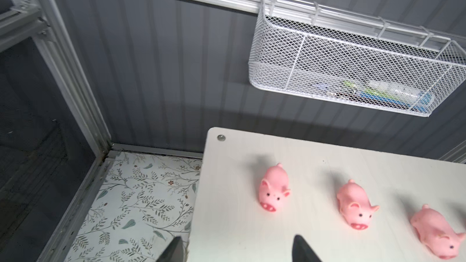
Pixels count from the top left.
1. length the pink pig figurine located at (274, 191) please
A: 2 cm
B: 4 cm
B: 4 cm
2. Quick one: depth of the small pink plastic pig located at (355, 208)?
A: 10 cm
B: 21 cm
B: 21 cm
